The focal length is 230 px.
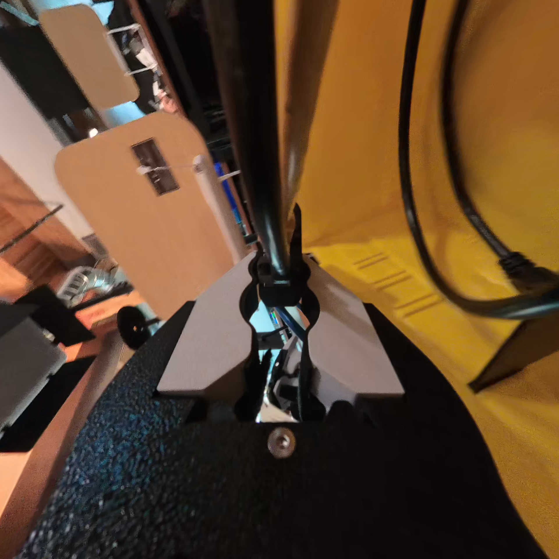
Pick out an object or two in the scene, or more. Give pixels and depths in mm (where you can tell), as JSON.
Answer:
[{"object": "black cord", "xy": [266, 181]}, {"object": "thick black cable plug", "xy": [526, 273]}, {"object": "black box", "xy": [520, 348], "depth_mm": 82}, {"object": "ethernet cord", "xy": [277, 290]}, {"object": "yellow bin", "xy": [363, 151], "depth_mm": 165}]

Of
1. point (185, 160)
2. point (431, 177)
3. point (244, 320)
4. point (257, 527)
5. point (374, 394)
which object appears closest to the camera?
point (257, 527)

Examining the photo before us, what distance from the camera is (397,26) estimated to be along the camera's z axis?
129 millimetres

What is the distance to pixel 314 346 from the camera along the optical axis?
0.249 feet

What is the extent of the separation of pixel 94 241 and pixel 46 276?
0.735 metres

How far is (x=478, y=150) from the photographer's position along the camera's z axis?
0.132 meters

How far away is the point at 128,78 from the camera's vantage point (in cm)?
116.7

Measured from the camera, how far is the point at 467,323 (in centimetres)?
12.0

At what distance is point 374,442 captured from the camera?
0.050 metres

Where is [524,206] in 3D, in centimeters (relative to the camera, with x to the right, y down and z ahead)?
(12.8, -3.8, 12.2)

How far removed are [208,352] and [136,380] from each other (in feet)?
0.066

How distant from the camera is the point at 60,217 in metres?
3.237

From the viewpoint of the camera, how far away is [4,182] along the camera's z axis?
2809 mm

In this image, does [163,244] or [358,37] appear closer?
[358,37]

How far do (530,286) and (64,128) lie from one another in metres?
4.256

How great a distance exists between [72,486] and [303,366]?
59mm

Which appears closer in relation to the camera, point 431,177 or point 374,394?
point 374,394

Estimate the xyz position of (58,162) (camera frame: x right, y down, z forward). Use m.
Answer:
(-0.318, -0.169, 0.337)
